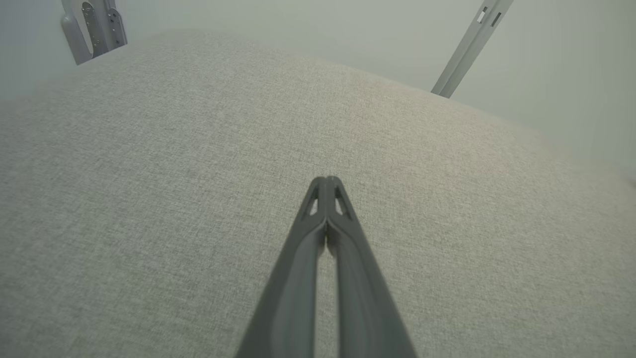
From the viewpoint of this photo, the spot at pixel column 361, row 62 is 692 millimeters away.
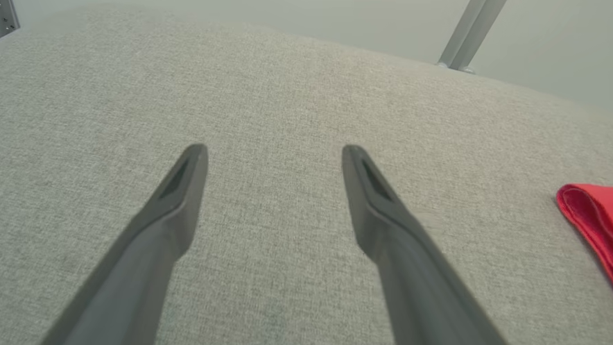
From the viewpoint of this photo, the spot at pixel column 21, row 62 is 226 millimeters away.
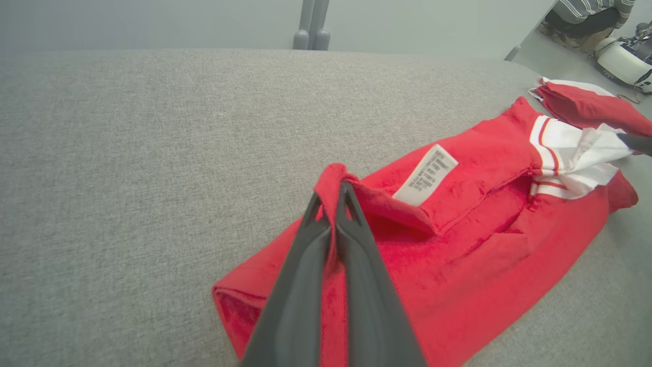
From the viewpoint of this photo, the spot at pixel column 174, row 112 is 189 millimeters away.
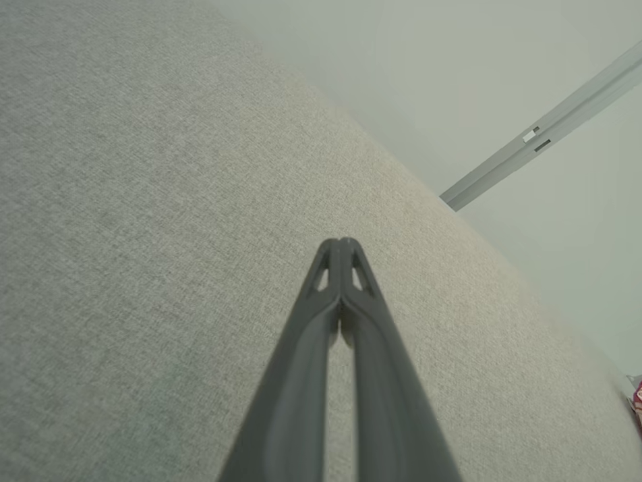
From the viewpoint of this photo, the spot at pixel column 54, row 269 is 125 millimeters away.
